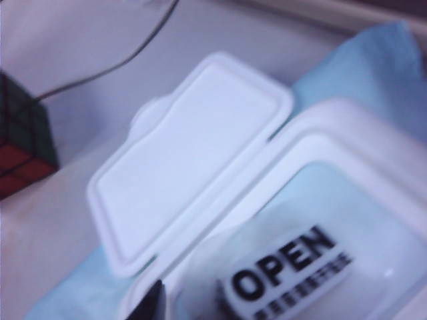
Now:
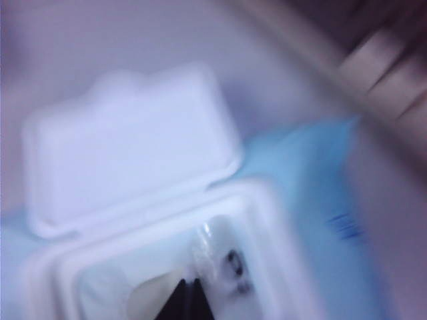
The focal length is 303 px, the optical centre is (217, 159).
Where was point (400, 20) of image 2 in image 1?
out of view
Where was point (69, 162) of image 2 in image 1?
[138, 200]
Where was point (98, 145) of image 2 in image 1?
[168, 174]
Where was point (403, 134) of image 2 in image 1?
out of view
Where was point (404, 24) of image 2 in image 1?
out of view
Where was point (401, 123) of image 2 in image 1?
out of view
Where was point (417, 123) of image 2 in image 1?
out of view
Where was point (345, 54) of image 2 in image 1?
out of view
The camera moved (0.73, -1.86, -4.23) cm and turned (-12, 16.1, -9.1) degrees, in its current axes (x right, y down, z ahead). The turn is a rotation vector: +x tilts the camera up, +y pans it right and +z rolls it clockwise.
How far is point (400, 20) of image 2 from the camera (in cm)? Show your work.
Match in image 1: out of view, so can't triangulate
Depth: about 18.4 cm
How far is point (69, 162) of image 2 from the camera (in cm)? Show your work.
Match in image 1: (138, 200)
Lens distortion: small
With the camera's turn undone = (138, 200) rotated by (12, -16.1, 9.1) degrees = (36, 115)
Shift in y = 115 - 162 = -47 px
Pixels from centre = 115 - 159 = -44 px
Depth = (focal length * move down - pixels from centre * move ahead) / shift = (303 * (-1.86) - (-44) * (-4.23)) / (-47) = (-563.58 - 186.12) / (-47) = -749.7 / (-47) = 16.0 cm
